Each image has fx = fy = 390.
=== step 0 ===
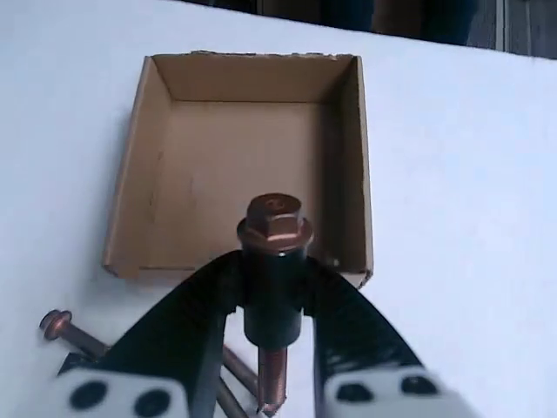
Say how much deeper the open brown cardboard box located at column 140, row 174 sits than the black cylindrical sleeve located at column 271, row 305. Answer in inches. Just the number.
5.4
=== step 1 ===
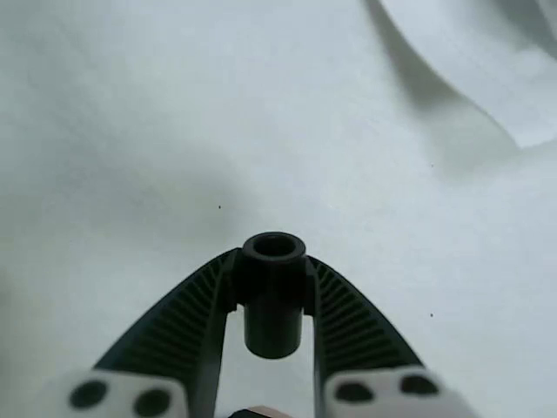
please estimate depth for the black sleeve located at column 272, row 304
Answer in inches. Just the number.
4.9
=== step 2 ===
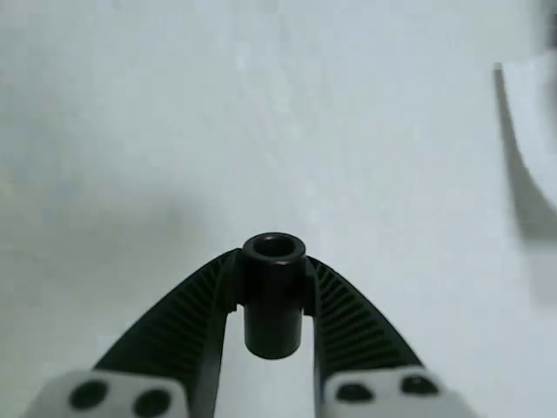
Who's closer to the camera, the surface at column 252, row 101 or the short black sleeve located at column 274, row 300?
short black sleeve located at column 274, row 300
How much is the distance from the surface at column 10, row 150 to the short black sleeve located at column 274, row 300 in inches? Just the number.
6.4
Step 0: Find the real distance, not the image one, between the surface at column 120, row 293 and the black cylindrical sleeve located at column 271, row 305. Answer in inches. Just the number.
6.8
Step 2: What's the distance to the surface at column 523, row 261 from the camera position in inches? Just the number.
8.0
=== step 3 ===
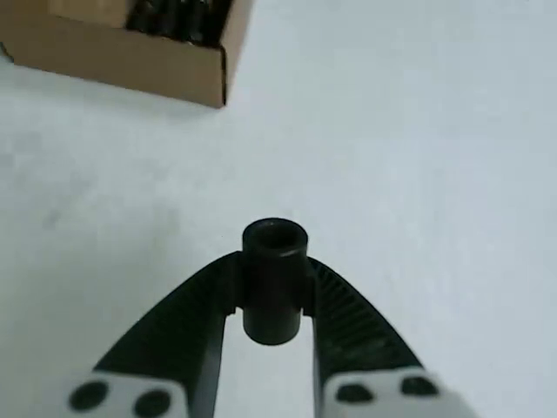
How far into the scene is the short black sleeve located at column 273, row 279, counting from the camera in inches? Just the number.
4.7
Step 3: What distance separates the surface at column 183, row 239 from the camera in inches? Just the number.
9.3
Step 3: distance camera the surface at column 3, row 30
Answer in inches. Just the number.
9.4
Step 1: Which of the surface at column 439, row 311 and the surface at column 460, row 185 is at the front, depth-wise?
surface at column 460, row 185
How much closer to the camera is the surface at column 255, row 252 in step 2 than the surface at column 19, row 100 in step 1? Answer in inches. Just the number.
1.1
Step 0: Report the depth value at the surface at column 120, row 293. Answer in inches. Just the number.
10.3
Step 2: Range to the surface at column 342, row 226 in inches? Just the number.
7.9
